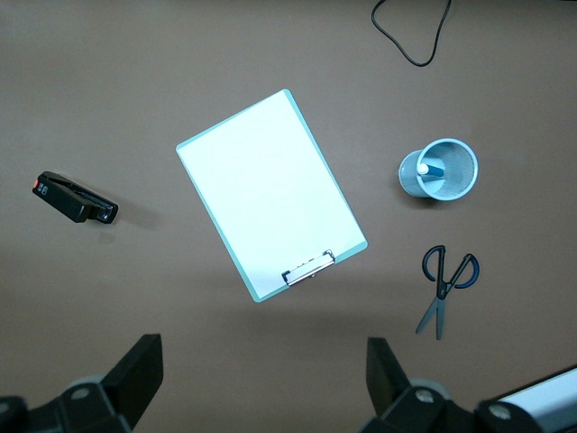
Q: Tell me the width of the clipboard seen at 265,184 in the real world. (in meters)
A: 0.22 meters
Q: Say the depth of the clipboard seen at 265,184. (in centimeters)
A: 60 centimeters
